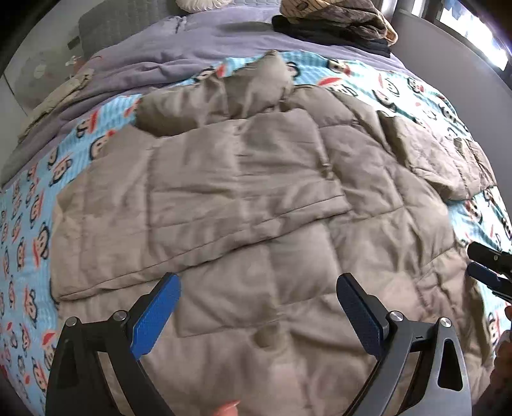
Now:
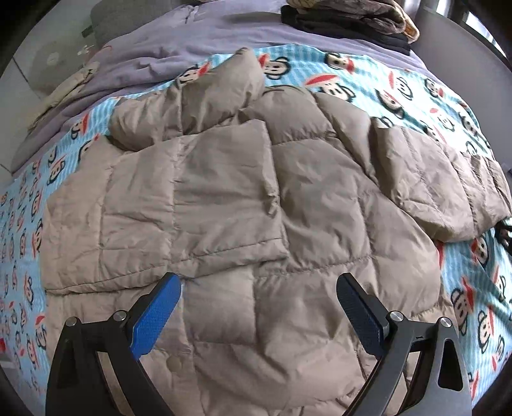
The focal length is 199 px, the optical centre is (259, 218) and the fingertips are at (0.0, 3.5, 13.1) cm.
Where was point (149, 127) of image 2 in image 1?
[194, 111]
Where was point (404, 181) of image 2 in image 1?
[411, 155]
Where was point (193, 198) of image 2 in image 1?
[260, 169]
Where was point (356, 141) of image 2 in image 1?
[374, 127]
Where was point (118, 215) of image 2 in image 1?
[173, 190]
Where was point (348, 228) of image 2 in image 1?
[385, 187]
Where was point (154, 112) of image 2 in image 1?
[196, 98]
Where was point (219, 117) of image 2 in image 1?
[261, 106]
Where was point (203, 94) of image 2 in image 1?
[247, 85]
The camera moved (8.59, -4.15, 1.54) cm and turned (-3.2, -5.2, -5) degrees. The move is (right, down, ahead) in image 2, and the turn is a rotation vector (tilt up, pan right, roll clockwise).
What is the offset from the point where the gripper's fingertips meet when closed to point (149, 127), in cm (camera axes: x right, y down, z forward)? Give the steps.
Match in image 1: (194, 111)
Lens distortion: too large to triangulate
Depth by eye: about 19.8 cm
Right of the camera: about -13.6 cm
Down from the camera: about -11.3 cm
From the fingertips = (right, down, depth) - fingertips = (-13.6, -11.3, 19.8) - (0.0, 3.5, 13.1) = (-13.6, -14.8, 6.7) cm
Would the fingertips close on that exact spot? no
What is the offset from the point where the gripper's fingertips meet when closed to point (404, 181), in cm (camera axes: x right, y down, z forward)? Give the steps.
Match in image 1: (411, 155)
Lens distortion: too large to triangulate
Depth by eye: about 17.5 cm
Right of the camera: about 16.2 cm
Down from the camera: about -4.2 cm
From the fingertips = (right, down, depth) - fingertips = (16.2, -4.2, 17.5) - (0.0, 3.5, 13.1) = (16.2, -7.7, 4.4) cm
Would the fingertips close on that exact spot? no
